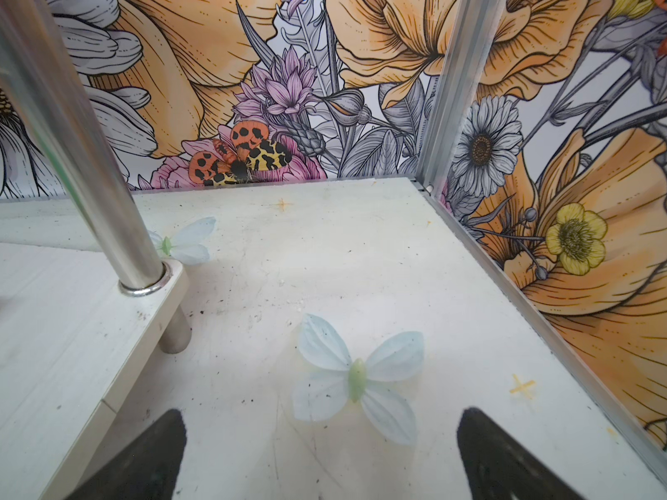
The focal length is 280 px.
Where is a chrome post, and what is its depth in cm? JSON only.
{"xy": [481, 16], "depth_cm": 34.3}
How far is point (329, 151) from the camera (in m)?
0.442
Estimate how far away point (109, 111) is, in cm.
35.3
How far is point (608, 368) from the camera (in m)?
0.259
